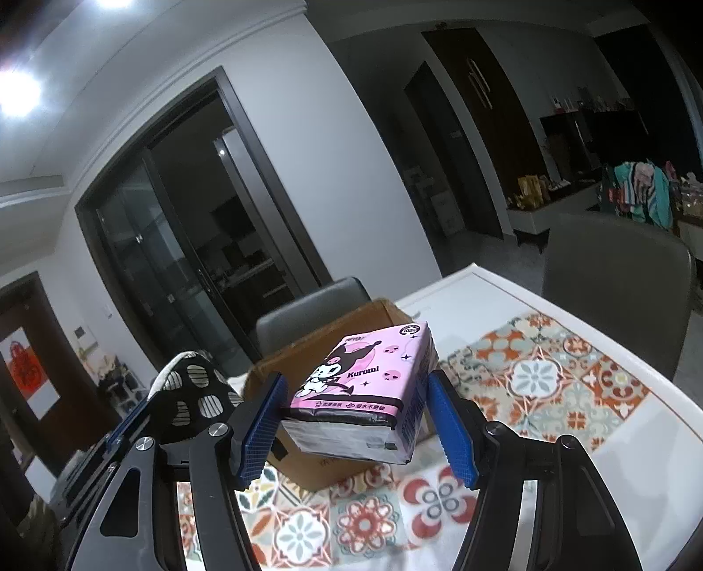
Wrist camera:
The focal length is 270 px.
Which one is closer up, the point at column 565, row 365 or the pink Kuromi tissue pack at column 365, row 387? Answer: The pink Kuromi tissue pack at column 365, row 387.
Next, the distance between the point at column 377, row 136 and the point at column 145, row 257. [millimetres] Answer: Roughly 1696 millimetres.
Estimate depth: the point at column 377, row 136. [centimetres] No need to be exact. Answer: Roughly 131 centimetres.
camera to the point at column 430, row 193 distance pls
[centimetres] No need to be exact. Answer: Roughly 346 centimetres.
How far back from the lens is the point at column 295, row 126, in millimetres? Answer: Roughly 1264 millimetres.
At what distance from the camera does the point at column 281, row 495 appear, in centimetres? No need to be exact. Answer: Roughly 30 centimetres.
